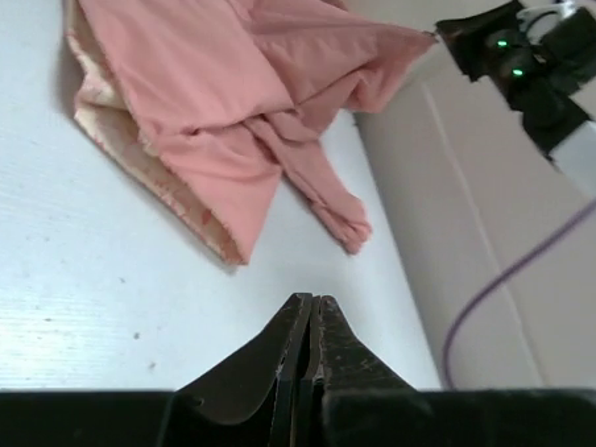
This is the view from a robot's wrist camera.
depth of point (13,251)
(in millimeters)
358 millimeters
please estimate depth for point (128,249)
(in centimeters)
43.1 centimeters
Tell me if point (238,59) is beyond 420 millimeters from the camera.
yes
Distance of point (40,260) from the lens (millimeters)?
370 millimeters
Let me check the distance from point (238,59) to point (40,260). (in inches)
14.9 inches
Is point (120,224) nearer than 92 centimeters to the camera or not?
yes
